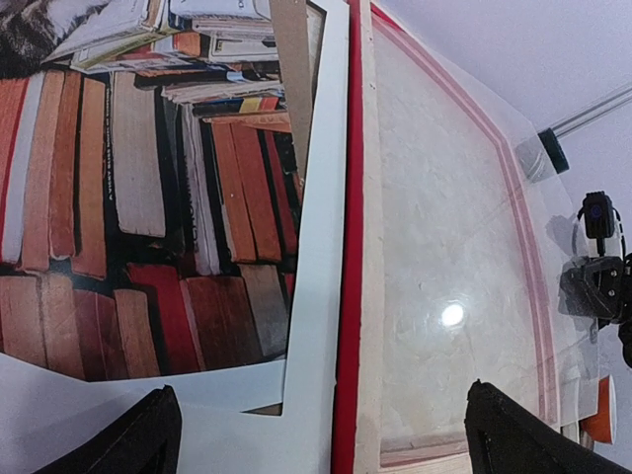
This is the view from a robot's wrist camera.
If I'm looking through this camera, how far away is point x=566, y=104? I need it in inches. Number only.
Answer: 23.9
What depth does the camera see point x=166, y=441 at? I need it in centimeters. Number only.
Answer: 7.6
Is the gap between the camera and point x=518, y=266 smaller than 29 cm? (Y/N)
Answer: N
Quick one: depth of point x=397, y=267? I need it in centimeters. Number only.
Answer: 21.2
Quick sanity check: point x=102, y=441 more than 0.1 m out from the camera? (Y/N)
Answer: N
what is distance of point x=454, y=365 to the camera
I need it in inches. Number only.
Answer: 8.6
